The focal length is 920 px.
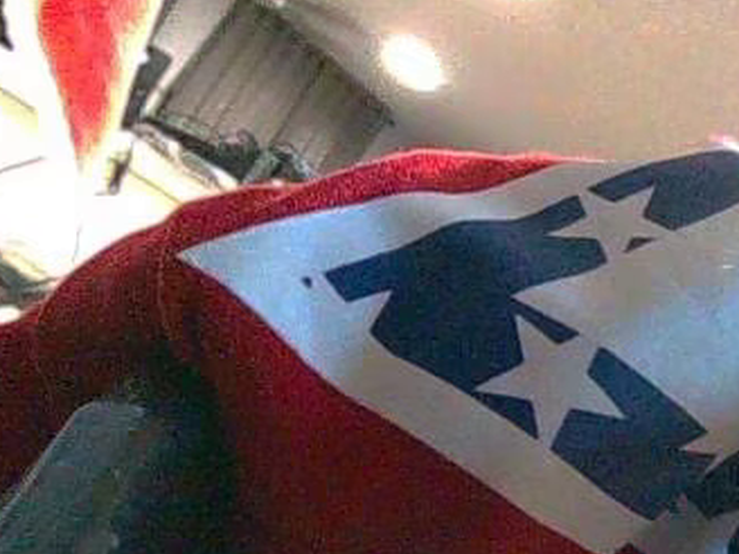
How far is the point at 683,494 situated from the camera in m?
0.082

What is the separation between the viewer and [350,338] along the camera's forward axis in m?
0.079

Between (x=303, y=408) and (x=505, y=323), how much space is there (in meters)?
0.019

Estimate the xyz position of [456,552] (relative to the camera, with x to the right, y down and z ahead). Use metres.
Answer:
(0.007, 0.024, 0.077)

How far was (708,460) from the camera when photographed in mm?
77

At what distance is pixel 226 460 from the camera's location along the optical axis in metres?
0.083

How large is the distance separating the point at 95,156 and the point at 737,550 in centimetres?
37.7

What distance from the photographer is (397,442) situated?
77 mm

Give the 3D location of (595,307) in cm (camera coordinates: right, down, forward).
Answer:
(2.0, 0.3, 7.8)

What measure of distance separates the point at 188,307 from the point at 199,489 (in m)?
0.016

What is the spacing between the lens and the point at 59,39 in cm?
39.9

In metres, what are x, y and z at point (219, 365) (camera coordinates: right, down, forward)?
(-0.013, 0.008, 0.083)

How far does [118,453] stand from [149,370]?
13 mm

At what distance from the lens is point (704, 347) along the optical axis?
76mm

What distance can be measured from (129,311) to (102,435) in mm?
16

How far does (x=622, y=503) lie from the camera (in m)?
0.076

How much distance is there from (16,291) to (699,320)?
32.37 inches

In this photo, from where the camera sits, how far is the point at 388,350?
3.10 inches
